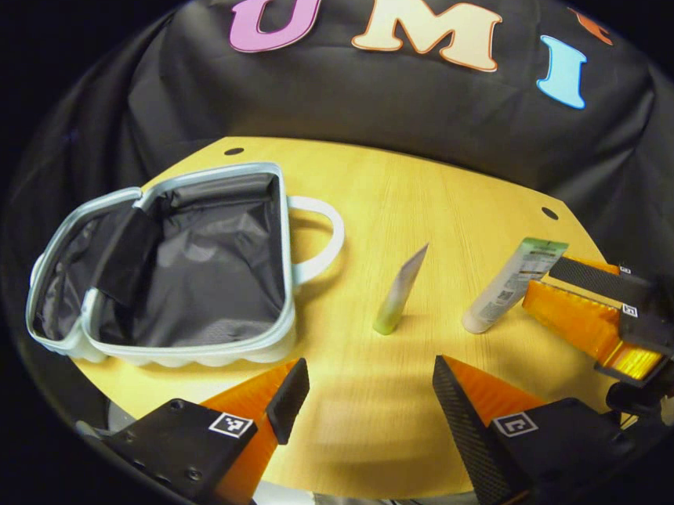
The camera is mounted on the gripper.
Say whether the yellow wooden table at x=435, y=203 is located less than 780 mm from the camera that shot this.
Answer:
Yep.
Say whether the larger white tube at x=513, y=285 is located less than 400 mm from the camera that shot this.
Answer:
Yep.
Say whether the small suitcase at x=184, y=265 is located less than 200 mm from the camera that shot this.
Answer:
Nope.
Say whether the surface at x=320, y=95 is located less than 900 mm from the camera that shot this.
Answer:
Yep.
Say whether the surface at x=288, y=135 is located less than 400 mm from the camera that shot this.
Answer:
Nope.
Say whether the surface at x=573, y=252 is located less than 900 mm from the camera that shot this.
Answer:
Yep.
